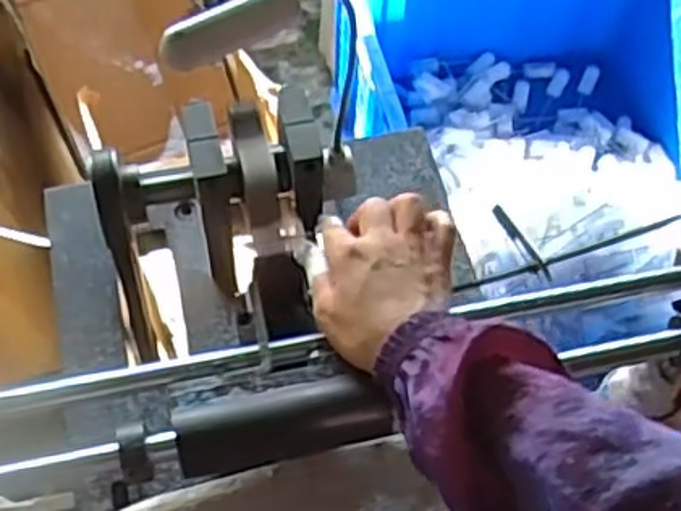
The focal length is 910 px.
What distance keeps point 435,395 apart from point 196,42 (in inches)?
8.45

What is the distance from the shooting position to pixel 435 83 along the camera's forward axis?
116.8cm

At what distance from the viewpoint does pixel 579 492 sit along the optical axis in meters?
0.394

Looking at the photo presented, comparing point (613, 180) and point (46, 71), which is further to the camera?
point (46, 71)

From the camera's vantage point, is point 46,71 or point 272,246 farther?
point 46,71

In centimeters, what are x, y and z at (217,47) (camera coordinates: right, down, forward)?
(-6.3, -10.6, 47.8)

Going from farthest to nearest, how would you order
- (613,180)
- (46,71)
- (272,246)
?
1. (46,71)
2. (613,180)
3. (272,246)

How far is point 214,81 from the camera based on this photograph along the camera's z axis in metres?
1.373

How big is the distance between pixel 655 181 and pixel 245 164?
66.3 centimetres

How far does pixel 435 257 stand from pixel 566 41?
759 millimetres

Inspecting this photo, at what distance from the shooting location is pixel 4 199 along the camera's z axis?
115.4 cm

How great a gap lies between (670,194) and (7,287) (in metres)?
0.810

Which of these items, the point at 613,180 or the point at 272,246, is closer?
the point at 272,246

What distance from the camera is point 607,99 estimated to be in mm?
1194

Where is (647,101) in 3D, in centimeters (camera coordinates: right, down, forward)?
(38.2, -19.0, 115.5)

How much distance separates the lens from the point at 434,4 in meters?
1.142

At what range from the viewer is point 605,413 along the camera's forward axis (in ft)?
1.390

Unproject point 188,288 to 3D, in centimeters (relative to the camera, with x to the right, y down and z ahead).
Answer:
(-11.2, 2.5, 66.9)

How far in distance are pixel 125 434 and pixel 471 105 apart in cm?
77.9

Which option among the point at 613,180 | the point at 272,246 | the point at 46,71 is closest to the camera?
the point at 272,246

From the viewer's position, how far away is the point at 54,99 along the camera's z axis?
121.7 cm

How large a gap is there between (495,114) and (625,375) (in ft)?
2.029

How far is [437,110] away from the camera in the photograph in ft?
3.778
